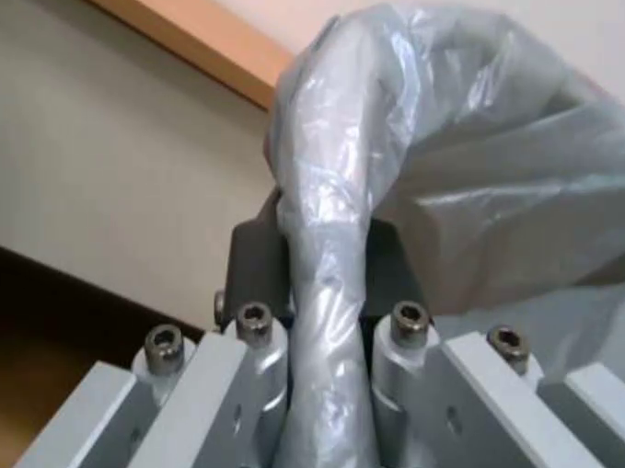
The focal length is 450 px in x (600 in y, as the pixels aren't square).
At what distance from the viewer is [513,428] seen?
0.238 feet

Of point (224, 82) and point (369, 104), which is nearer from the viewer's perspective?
point (369, 104)

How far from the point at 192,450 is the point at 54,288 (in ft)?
2.048

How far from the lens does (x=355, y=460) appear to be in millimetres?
93

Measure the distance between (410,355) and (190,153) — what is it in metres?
0.228

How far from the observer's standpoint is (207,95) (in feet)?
0.917

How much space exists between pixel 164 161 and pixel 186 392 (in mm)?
233

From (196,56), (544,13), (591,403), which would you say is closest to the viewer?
(591,403)

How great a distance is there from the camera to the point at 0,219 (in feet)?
0.901

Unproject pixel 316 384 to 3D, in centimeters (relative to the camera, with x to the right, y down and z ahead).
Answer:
(0.0, 2.4, 9.7)

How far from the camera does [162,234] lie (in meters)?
0.308

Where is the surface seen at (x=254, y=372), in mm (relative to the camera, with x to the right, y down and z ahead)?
(-12, 21, 91)

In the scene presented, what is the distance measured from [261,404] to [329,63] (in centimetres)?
6.7

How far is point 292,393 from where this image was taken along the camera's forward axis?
10.1cm

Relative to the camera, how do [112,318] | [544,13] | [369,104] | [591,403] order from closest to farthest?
[591,403] → [369,104] → [112,318] → [544,13]

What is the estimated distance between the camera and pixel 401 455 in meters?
0.101

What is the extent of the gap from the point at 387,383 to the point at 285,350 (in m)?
0.022

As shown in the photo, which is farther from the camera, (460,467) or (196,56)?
(196,56)

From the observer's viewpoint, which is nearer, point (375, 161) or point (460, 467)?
point (460, 467)

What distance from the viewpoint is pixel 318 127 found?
0.375 ft

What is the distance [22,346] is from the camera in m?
0.502

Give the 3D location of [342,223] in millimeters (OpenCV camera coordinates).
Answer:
(7, -2, 109)
